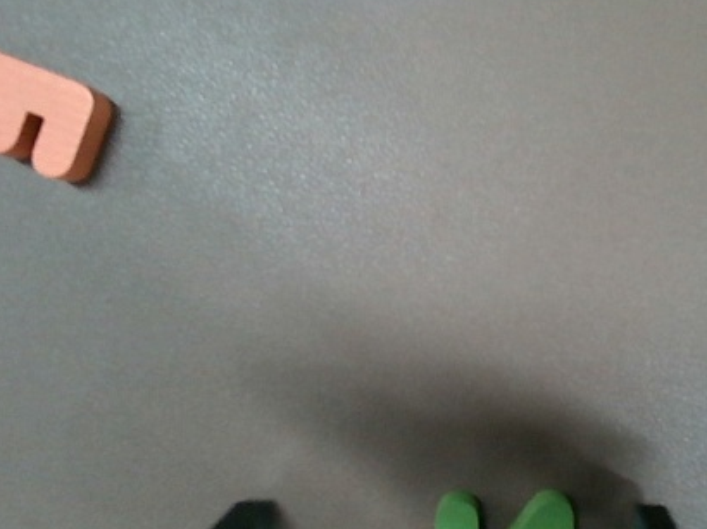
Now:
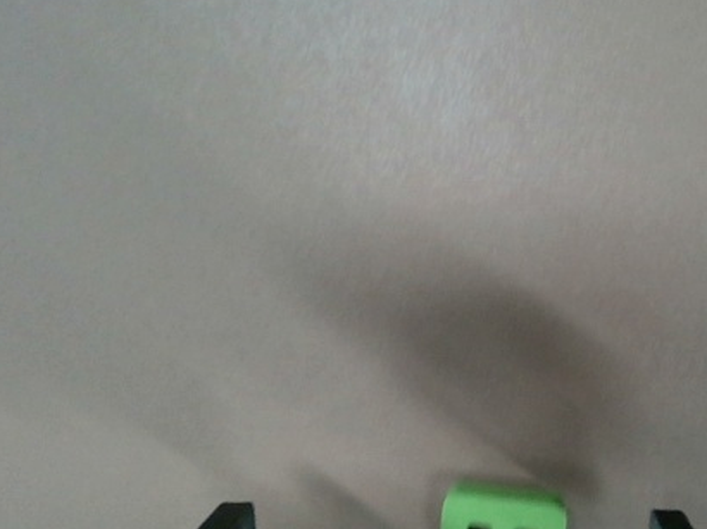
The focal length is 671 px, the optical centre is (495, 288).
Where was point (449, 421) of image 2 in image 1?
out of view
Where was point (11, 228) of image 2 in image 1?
out of view
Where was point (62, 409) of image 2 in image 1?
out of view
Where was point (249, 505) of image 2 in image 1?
on the gripper
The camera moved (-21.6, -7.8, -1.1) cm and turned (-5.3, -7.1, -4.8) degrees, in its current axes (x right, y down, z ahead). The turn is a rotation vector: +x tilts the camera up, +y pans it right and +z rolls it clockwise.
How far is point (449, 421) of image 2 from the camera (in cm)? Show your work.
Same point in image 1: out of view, so can't triangulate
Depth by eye ≈ 17.2 cm
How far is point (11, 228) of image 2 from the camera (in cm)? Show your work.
Same point in image 1: out of view, so can't triangulate
Depth by eye ≈ 17.4 cm
